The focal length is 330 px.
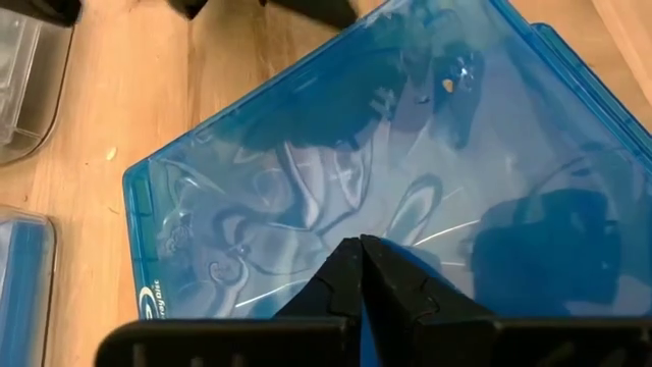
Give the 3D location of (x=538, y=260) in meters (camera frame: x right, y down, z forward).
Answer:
(0.069, 0.024, 0.107)

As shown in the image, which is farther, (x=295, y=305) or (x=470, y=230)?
(x=470, y=230)

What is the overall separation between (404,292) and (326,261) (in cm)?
2.3

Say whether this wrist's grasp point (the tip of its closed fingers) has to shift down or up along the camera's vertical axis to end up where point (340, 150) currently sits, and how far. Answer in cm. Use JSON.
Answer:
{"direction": "up", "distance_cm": 3.5}

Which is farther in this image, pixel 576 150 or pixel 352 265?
pixel 576 150

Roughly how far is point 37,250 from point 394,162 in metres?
0.184

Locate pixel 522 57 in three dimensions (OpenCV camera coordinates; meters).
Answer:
(0.073, -0.049, 0.124)

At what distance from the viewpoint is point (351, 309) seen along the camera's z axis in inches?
2.40

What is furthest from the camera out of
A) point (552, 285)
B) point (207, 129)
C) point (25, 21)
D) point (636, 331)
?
point (25, 21)

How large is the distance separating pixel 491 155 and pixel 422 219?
34 millimetres

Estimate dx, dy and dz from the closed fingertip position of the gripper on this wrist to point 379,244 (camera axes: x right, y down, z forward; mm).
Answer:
(5, -2, -12)

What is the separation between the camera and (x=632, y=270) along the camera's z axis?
0.098m

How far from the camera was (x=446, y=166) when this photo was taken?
4.88 inches

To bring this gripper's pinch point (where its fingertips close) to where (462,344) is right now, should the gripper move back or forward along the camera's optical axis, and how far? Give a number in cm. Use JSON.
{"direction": "back", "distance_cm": 6.5}

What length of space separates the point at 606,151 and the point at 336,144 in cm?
9.4

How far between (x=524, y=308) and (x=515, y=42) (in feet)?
0.318

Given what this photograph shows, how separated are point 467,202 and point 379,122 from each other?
0.047 meters

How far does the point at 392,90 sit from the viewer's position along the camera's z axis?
13.9cm

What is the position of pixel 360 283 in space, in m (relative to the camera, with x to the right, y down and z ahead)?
(0.007, 0.021, 0.073)

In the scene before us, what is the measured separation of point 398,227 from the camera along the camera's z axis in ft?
0.404

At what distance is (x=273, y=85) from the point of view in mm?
159

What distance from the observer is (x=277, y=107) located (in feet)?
0.508

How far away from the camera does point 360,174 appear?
13.4 centimetres

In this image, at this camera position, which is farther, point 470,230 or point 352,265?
point 470,230

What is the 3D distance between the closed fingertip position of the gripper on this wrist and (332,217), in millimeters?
27

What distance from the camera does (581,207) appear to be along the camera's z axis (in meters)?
0.107

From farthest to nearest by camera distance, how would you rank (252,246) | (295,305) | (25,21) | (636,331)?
(25,21), (252,246), (295,305), (636,331)
